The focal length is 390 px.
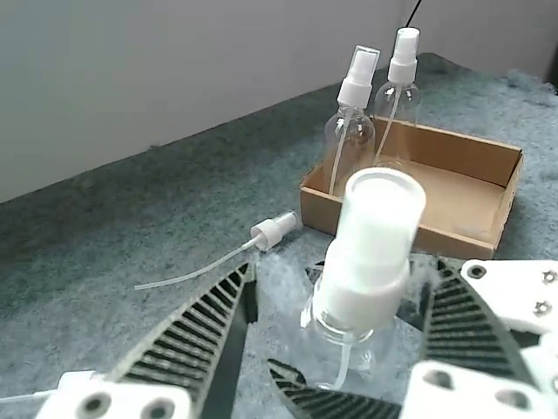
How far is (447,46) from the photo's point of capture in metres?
0.715

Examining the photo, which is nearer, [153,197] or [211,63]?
[153,197]

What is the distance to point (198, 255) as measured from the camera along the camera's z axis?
13.24 inches

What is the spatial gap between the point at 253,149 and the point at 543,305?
388mm

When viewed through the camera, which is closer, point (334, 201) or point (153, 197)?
point (334, 201)

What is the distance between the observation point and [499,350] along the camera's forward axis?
0.084 m

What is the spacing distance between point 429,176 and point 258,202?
0.178 metres

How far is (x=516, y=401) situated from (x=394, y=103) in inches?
12.56

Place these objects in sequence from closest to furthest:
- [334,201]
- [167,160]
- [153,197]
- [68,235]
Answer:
[334,201] → [68,235] → [153,197] → [167,160]

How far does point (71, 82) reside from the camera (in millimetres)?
393

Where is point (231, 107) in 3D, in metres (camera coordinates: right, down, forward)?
(-0.062, -0.133, 0.516)

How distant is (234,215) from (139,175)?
5.21 inches

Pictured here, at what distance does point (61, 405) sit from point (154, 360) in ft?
0.068

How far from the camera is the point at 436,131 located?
0.398 metres

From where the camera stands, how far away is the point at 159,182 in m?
0.423

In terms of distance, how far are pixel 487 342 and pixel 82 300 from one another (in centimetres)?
29.5

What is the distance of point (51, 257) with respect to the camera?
13.47 inches

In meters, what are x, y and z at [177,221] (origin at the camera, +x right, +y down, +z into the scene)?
(-0.096, 0.011, 0.372)

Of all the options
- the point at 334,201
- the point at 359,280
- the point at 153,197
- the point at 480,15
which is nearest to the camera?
the point at 359,280

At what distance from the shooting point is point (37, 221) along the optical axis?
1.251ft

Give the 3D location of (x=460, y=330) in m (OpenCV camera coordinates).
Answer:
(0.043, 0.028, 0.093)

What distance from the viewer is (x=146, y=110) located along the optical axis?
45.1cm
